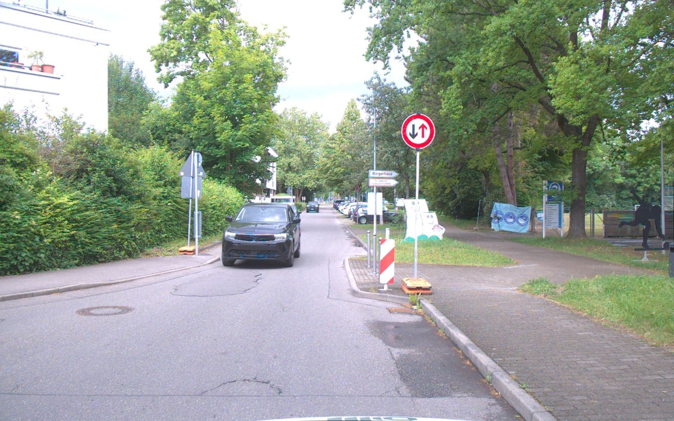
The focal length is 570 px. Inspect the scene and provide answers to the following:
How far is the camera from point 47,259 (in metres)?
12.2

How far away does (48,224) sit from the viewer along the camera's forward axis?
12277 mm

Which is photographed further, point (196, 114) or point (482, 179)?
point (482, 179)

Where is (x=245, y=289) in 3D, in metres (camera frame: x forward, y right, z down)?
(10.69, -1.83, 1.48)

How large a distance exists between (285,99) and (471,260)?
79.2ft

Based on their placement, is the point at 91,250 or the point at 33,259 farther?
the point at 91,250

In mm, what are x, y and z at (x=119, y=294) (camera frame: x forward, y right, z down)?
(9820, -3857, 1441)

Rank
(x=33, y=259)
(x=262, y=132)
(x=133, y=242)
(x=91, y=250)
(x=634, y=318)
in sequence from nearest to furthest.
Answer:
(x=634, y=318)
(x=33, y=259)
(x=91, y=250)
(x=133, y=242)
(x=262, y=132)

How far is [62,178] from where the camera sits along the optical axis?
13605mm

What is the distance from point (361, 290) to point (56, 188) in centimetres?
754

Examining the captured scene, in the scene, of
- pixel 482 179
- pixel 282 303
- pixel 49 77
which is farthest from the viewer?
pixel 482 179

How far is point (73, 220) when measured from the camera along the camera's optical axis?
12.9 m

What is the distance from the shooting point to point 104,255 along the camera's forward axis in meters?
14.1

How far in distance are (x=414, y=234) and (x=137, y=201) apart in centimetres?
1170

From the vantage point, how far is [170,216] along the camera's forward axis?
18145 mm

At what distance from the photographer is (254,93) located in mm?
31713

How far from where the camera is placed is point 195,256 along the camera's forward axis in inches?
635

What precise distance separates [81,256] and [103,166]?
2241 mm

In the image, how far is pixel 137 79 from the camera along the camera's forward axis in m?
38.6

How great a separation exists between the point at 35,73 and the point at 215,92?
1309cm

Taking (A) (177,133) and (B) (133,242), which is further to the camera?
(A) (177,133)

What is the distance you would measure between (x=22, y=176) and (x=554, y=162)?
166ft

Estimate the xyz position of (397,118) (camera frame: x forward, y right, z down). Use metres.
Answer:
(26.84, 2.62, -4.01)
